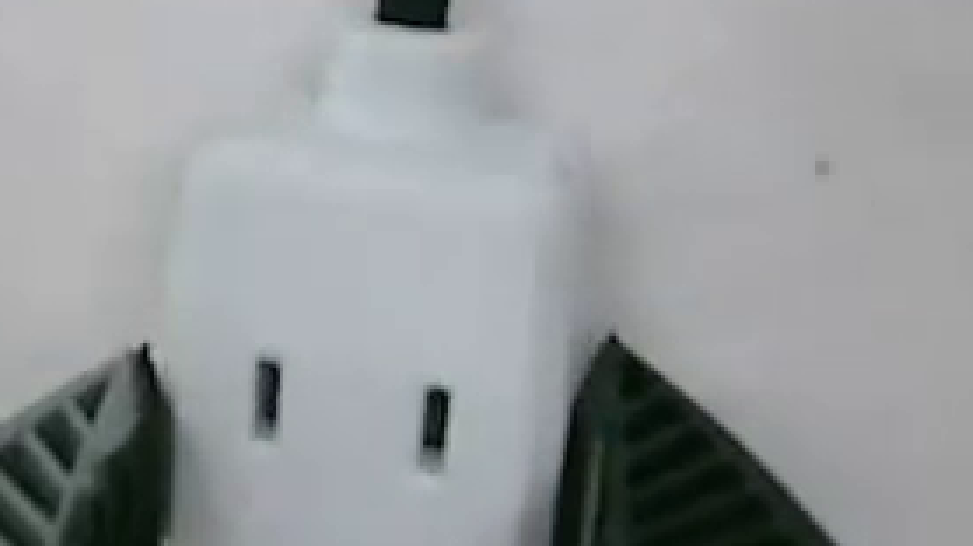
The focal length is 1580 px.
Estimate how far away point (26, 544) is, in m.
0.10
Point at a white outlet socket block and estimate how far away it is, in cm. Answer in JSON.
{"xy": [369, 488], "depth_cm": 11.0}
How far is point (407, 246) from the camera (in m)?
0.11
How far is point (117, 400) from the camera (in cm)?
11.5
